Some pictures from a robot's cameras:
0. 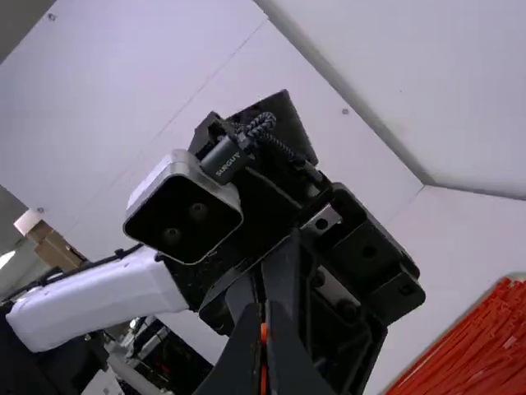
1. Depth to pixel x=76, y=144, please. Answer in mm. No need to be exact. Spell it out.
Eight hundred ten millimetres
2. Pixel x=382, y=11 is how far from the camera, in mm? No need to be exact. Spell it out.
Five hundred twenty-nine millimetres
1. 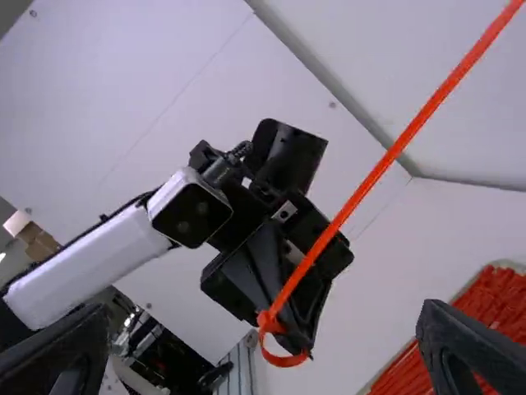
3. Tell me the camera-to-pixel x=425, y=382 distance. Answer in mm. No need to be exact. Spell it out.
Four hundred thirty-seven millimetres
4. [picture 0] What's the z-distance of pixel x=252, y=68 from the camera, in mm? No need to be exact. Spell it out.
Eight hundred eighteen millimetres
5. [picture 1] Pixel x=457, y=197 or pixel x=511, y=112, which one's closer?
Pixel x=511, y=112
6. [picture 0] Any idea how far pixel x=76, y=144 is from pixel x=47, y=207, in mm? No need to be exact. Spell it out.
One hundred eighty-two millimetres
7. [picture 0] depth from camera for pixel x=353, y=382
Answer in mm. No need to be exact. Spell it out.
One hundred twenty-four millimetres
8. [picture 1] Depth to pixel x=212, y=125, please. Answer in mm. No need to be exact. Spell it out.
Eight hundred twenty-nine millimetres
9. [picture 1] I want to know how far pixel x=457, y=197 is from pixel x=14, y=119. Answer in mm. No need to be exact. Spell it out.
One thousand forty-nine millimetres
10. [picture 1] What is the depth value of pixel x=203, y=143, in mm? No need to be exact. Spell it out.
Two hundred thirty-three millimetres
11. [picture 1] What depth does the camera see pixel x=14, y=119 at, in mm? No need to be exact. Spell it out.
Seven hundred eighty-four millimetres
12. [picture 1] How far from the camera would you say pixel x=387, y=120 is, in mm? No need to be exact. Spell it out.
Eight hundred six millimetres
